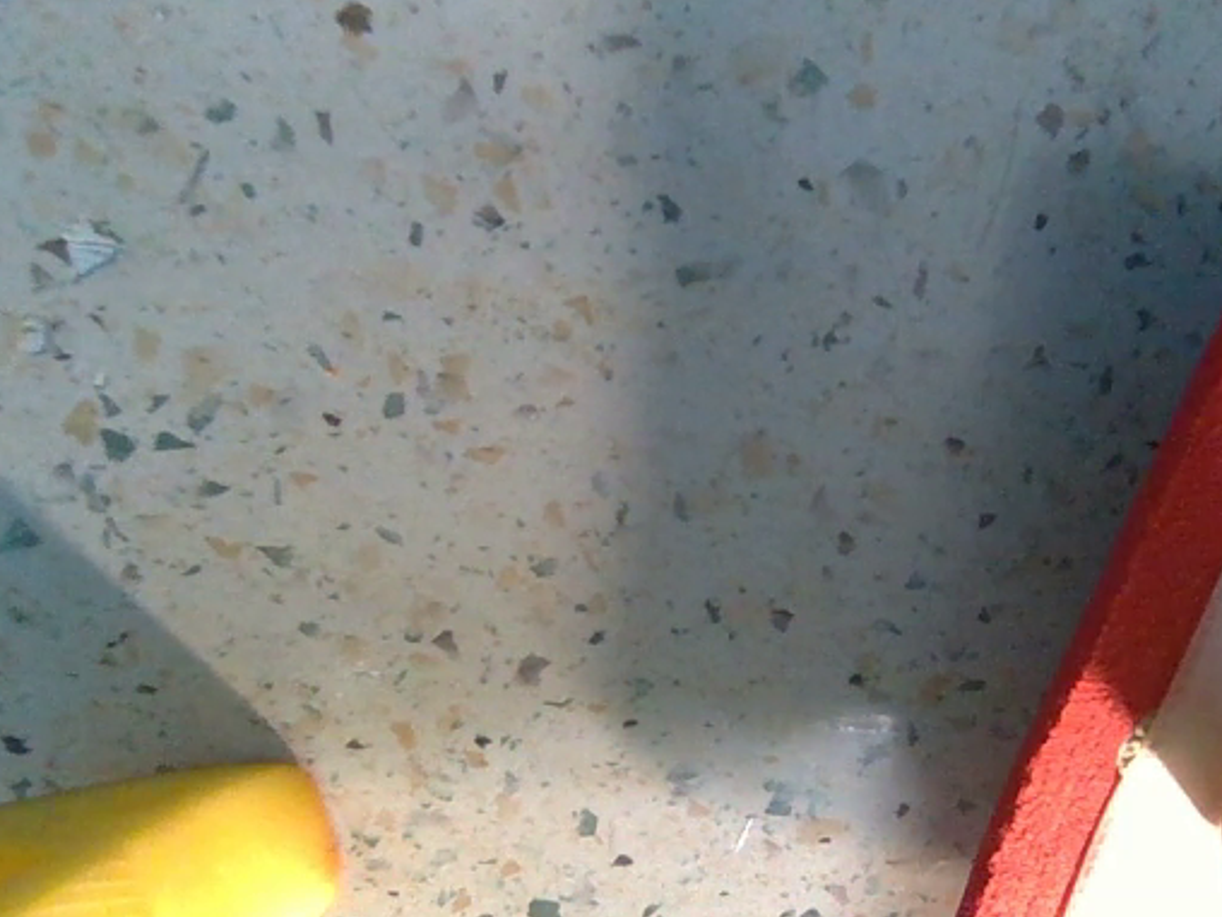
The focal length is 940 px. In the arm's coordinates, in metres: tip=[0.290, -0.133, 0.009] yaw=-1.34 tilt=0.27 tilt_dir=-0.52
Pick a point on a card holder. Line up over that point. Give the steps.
Card holder: at (1194, 547)
Where the gripper would land: (755, 774)
Error right in the picture ≈ 0.037 m
Error up in the picture ≈ 0.027 m
Picture right, in the arm's axes = (cos(yaw), sin(yaw)) = (cos(-1.34), sin(-1.34)) = (0.229, -0.973)
Picture up, in the arm's axes = (-sin(yaw), cos(yaw)) = (0.973, 0.229)
Move = error right * picture right + error up * picture up = 0.037 * (0.229, -0.973) + 0.027 * (0.973, 0.229) = (0.035, -0.030) m
New position = tip + move = (0.290, -0.133) + (0.035, -0.030) = (0.325, -0.163) m
Length of the move = sqrt(0.035^2 + (-0.030)^2) = 0.046 m
Already lined up (within 0.02 m)? 0.046 >= 0.02, so no
